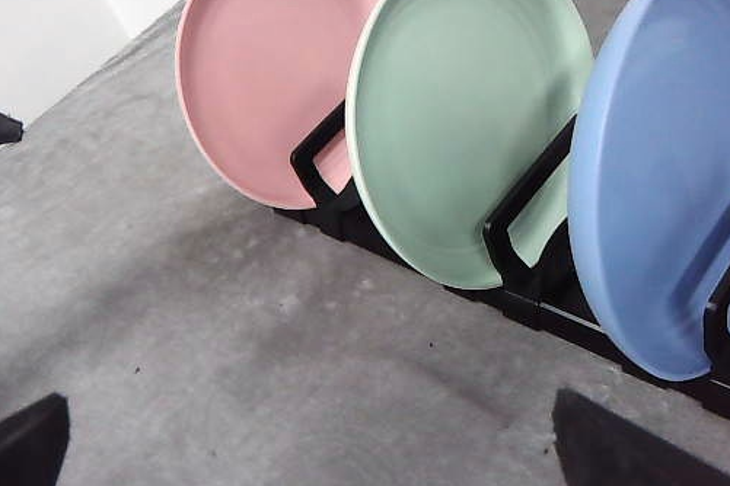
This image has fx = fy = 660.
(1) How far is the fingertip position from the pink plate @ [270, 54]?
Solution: around 43.2 cm
